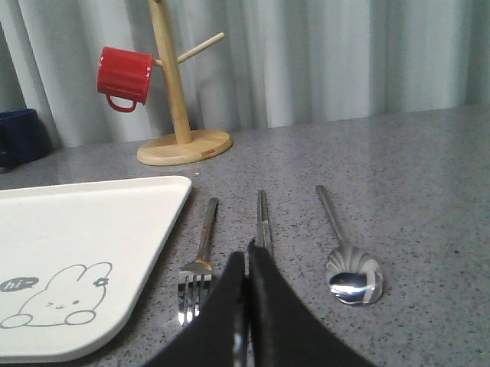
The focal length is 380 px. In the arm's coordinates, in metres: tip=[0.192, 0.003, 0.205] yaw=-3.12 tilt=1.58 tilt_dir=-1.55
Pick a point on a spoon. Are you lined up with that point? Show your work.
Spoon: at (354, 274)
Where the gripper would land if it went straight down: below the picture
Offset right in the picture ≈ 0.060 m
Offset up in the picture ≈ 0.116 m
Picture right, in the arm's axes = (cos(yaw), sin(yaw)) = (cos(-3.12), sin(-3.12)) = (-1.000, -0.022)
Picture up, in the arm's axes = (-sin(yaw), cos(yaw)) = (0.022, -1.000)
Move = offset right × picture right + offset up × picture up = 0.060 × (-1.000, -0.022) + 0.116 × (0.022, -1.000) = (-0.057, -0.117) m
New position = tip + move = (0.192, 0.003) + (-0.057, -0.117) = (0.135, -0.114) m
Length of the move = √((-0.057)² + (-0.117)²) = 0.130 m
Lined up (within 0.02 m)? 0.130 ≥ 0.02, so no
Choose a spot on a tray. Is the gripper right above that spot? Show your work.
Tray: at (82, 245)
Where the gripper would land if it went straight down: below the picture
Offset right in the picture ≈ -0.166 m
Offset up in the picture ≈ 0.209 m
Picture right, in the arm's axes = (cos(yaw), sin(yaw)) = (cos(-3.12), sin(-3.12)) = (-1.000, -0.022)
Picture up, in the arm's axes = (-sin(yaw), cos(yaw)) = (0.022, -1.000)
Move = offset right × picture right + offset up × picture up = -0.166 × (-1.000, -0.022) + 0.209 × (0.022, -1.000) = (0.171, -0.205) m
New position = tip + move = (0.192, 0.003) + (0.171, -0.205) = (0.363, -0.202) m
Length of the move = √(0.171² + (-0.205)²) = 0.267 m
Lined up (within 0.02 m)? 0.267 ≥ 0.02, so no
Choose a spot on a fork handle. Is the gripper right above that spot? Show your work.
Fork handle: at (213, 202)
Where the gripper would land if it went straight down: below the picture
Offset right in the picture ≈ -0.048 m
Offset up in the picture ≈ 0.268 m
Picture right, in the arm's axes = (cos(yaw), sin(yaw)) = (cos(-3.12), sin(-3.12)) = (-1.000, -0.022)
Picture up, in the arm's axes = (-sin(yaw), cos(yaw)) = (0.022, -1.000)
Move = offset right × picture right + offset up × picture up = -0.048 × (-1.000, -0.022) + 0.268 × (0.022, -1.000) = (0.054, -0.267) m
New position = tip + move = (0.192, 0.003) + (0.054, -0.267) = (0.246, -0.264) m
Length of the move = √(0.054² + (-0.267)²) = 0.272 m
Lined up (within 0.02 m)? 0.272 ≥ 0.02, so no
